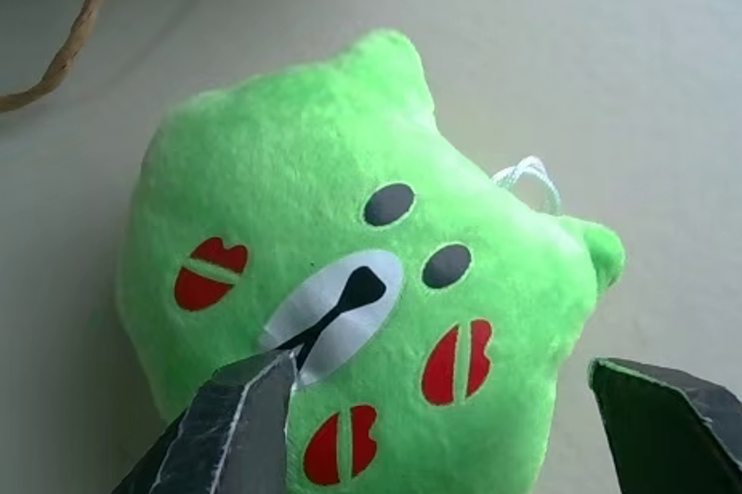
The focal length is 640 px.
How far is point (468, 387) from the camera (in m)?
0.117
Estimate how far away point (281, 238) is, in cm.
12.1
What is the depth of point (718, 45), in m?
0.188
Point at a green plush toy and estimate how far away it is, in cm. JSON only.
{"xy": [310, 218], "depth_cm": 12.1}
